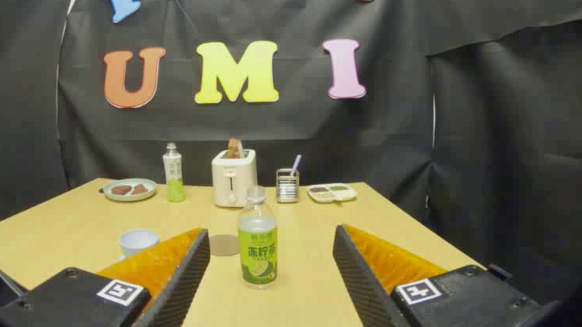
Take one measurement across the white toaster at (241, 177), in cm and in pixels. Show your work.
Real size ≈ 12.8 cm
Edge pixels: (213, 179), (257, 177)
Size in the image = √((257 - 213)² + (179 - 177)²) = 44 px
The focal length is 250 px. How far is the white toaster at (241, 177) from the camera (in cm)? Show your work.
Depth = focal length · real size / size in the image = 250 · 12.8 / 44 = 72.7 cm
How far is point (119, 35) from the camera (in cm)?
96.6
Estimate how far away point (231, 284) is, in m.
0.341
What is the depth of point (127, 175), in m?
0.963
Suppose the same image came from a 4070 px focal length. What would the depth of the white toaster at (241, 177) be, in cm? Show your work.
Depth = focal length · real size / size in the image = 4070 · 12.8 / 44 = 1184.0 cm
